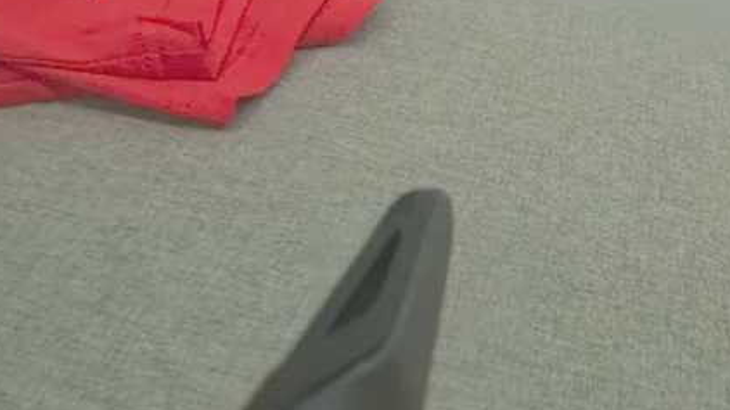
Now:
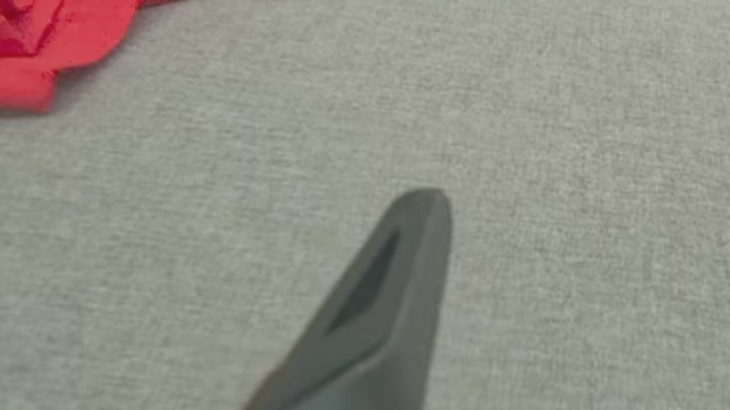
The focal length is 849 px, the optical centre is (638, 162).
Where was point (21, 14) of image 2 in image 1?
[207, 45]
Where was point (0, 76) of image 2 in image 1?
[195, 96]
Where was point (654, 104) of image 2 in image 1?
[684, 189]
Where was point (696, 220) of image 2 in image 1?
[708, 286]
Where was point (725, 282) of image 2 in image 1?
[725, 337]
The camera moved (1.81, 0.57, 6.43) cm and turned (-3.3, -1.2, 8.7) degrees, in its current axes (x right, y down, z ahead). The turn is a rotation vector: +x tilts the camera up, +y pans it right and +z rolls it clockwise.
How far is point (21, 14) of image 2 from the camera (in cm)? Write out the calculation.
In image 1: (207, 45)
Lens distortion: too large to triangulate
Depth by eye ≈ 22.1 cm
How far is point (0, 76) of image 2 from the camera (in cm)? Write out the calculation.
In image 1: (195, 96)
Lens distortion: too large to triangulate
Depth by eye ≈ 19.8 cm
